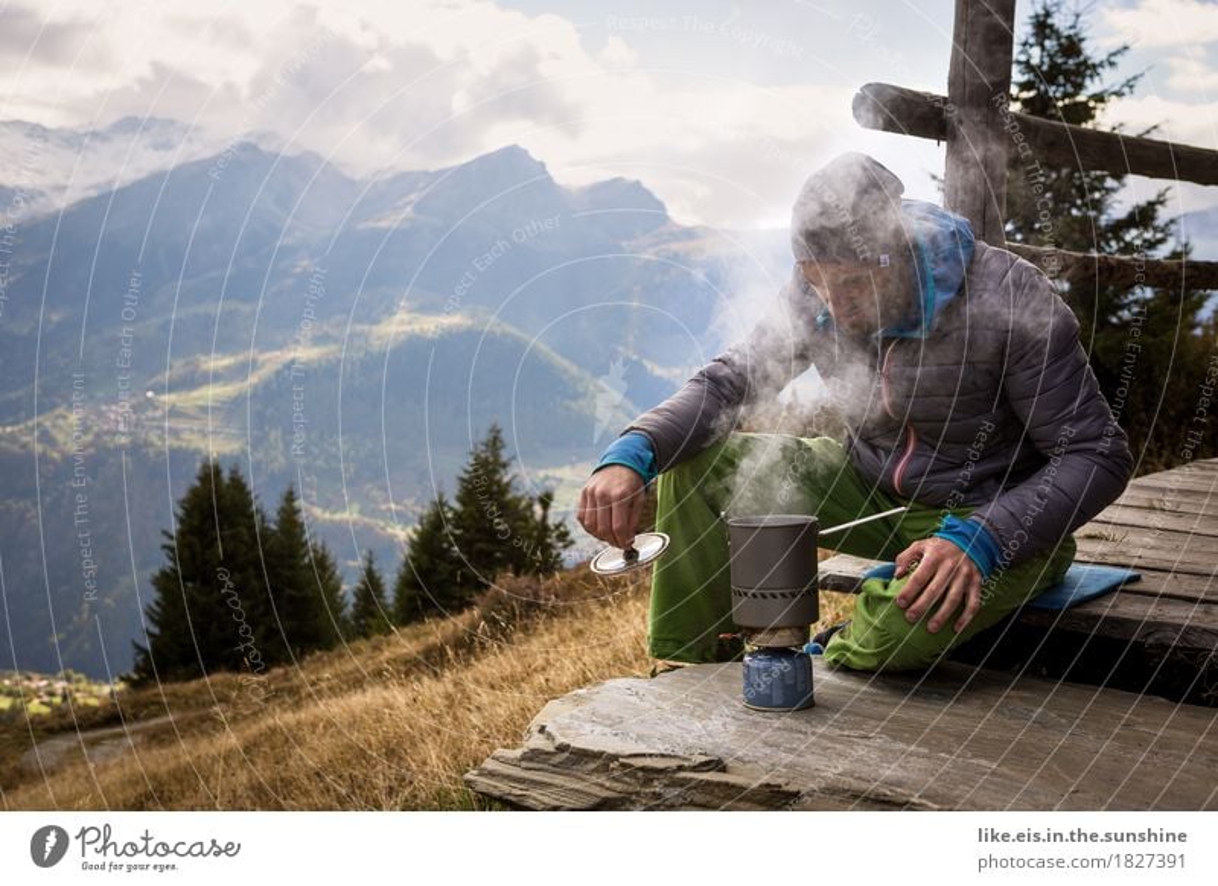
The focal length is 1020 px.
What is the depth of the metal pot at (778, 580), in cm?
176.6
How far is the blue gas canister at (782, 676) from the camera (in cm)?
181.2
